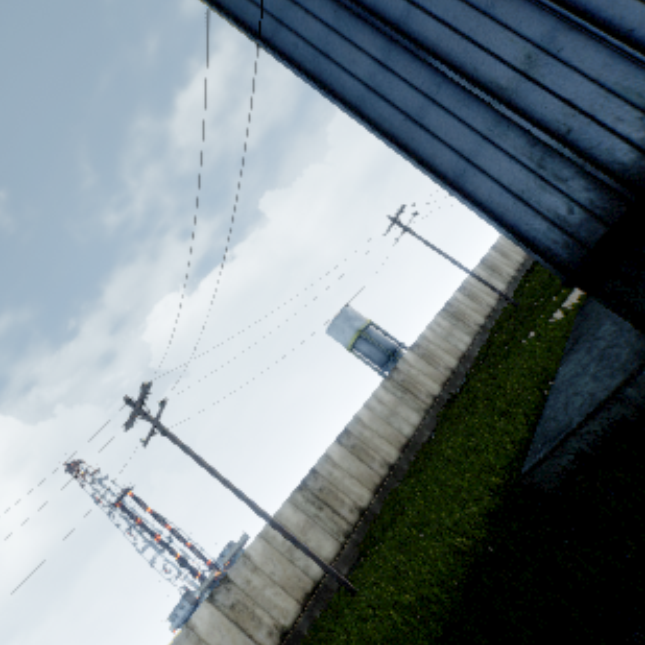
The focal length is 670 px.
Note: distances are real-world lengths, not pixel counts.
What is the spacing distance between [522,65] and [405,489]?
1874 cm

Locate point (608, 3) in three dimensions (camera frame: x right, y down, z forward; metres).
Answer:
(3.70, -4.21, 9.46)

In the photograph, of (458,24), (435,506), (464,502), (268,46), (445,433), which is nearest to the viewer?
(458,24)

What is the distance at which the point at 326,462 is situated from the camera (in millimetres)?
30394

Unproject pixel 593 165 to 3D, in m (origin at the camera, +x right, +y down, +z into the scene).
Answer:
(3.72, -2.18, 9.95)

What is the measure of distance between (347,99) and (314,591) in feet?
62.6

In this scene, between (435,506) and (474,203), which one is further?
(435,506)

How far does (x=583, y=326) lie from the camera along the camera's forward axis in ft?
53.1

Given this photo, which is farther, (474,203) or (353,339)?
(353,339)

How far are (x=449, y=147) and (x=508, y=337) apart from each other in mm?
24585

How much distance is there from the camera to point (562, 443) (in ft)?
36.3

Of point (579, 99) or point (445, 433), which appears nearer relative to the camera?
point (579, 99)

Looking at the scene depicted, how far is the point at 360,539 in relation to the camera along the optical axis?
2788 centimetres

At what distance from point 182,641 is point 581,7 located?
20.2m

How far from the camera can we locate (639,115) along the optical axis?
9.54 meters

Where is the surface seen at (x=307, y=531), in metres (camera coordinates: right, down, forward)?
(-0.71, 8.43, 26.91)

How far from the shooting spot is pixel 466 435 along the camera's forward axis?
2273 cm

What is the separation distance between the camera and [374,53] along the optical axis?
1149 centimetres

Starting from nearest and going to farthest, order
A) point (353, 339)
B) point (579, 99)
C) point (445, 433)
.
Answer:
point (579, 99) < point (445, 433) < point (353, 339)

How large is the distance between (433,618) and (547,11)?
32.4 ft

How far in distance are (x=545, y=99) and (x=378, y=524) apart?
62.9 feet

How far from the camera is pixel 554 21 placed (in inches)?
388

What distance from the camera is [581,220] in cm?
1023
